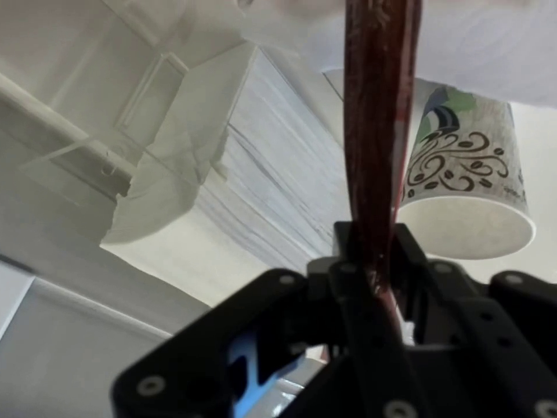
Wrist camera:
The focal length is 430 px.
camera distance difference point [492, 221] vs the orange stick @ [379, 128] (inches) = 5
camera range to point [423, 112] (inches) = 13
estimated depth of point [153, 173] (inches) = 11
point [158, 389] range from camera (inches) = 3
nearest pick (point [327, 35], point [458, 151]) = point [327, 35]
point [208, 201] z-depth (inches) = 9
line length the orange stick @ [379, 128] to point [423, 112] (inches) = 8
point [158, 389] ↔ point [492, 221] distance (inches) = 10
